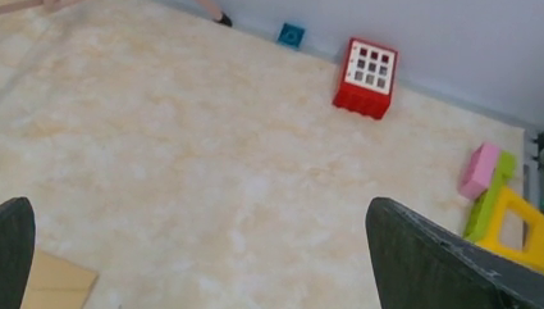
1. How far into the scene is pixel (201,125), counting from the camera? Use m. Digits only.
0.641
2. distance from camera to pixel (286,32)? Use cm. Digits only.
74.2
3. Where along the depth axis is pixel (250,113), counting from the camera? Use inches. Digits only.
26.2
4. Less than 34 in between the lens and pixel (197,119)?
Yes.
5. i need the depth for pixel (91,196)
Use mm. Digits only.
560
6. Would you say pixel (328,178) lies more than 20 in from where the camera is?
Yes.
